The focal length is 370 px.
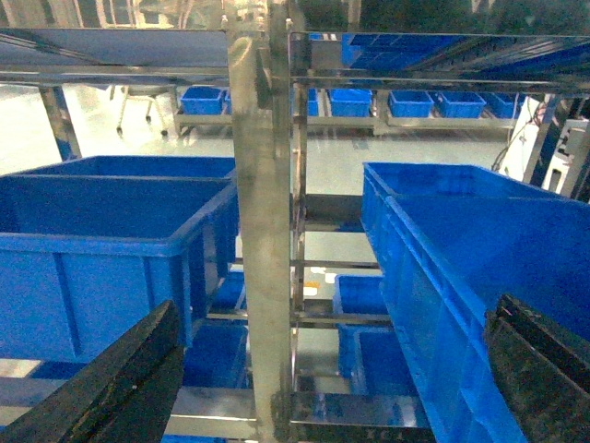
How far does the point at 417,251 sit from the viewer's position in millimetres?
462

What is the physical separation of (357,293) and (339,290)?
113mm

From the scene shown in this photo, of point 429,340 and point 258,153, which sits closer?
point 258,153

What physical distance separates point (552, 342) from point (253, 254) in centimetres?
22.8

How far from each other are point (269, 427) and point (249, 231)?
0.254 m

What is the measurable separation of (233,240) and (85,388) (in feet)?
2.116

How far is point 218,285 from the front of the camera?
2.105ft

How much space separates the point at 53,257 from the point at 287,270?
0.282m

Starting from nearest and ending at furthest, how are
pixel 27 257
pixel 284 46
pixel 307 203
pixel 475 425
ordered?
1. pixel 284 46
2. pixel 475 425
3. pixel 27 257
4. pixel 307 203

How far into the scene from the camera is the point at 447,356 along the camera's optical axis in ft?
1.166

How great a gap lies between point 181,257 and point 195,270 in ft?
0.218

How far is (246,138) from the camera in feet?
0.798

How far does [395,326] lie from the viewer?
539mm

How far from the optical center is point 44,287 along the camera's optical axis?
0.424 m

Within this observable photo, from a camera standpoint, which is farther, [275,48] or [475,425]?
[475,425]

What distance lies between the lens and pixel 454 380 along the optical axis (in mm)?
339

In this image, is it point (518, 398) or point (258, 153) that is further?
point (258, 153)

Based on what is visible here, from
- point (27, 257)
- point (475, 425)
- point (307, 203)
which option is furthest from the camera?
point (307, 203)

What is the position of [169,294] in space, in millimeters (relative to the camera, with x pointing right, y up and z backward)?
(-153, -74, -424)

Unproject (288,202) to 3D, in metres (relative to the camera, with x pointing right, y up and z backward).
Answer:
(-0.011, 0.019, -0.266)

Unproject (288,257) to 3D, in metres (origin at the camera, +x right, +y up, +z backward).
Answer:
(-0.012, -0.022, -0.290)

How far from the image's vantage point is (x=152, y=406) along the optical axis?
0.083 m

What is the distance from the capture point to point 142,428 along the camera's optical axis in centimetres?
8.0
